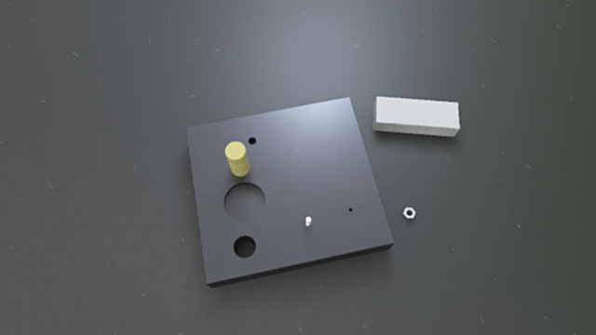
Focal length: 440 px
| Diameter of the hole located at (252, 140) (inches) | 0.4 |
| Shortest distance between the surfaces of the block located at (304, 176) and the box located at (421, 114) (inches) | 1.1 |
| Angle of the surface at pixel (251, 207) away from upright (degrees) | 90 |
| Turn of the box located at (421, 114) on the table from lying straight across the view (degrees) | 5 |
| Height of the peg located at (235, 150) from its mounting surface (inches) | 2.0 |
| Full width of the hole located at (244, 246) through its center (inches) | 1.0 |
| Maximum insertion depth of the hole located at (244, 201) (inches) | 0.3 |
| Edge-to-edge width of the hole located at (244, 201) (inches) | 2.0 |
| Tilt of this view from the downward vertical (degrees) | 24 |
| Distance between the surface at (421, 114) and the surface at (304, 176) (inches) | 7.3 |
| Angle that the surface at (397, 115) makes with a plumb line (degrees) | 90 |
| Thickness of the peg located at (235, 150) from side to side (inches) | 0.9 |
